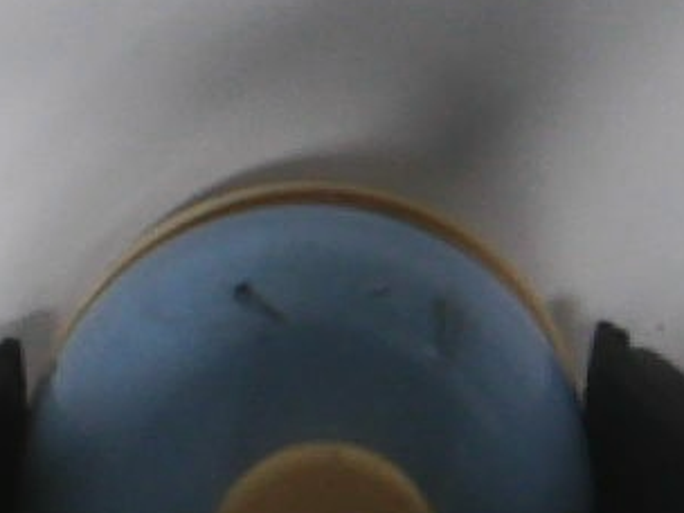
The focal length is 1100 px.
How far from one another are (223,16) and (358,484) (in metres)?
0.06

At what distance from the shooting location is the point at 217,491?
93 mm

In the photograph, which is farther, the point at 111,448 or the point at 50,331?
the point at 50,331

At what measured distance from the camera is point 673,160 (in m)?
0.14

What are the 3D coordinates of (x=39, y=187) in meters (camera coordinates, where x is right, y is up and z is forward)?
(-0.036, 0.008, 0.129)

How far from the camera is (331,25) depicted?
131mm

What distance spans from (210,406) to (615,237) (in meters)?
0.06

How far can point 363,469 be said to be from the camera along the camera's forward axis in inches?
3.60

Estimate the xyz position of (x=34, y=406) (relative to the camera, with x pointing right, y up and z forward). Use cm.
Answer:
(-2.9, -1.4, 10.5)

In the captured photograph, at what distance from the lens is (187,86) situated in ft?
0.43

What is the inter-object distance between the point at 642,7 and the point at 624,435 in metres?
0.06

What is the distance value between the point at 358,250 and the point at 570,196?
0.133 ft

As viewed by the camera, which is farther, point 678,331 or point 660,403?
point 678,331

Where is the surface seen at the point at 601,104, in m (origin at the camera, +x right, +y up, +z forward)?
(0.032, 0.019, 0.135)

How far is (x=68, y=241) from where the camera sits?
13.0 cm

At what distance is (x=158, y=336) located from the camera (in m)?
0.10

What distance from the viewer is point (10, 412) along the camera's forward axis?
0.11 m

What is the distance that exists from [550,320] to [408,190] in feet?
0.08

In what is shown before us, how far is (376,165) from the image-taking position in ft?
0.43

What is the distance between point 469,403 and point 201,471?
2.4 cm

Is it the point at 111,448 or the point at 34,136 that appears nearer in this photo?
the point at 111,448
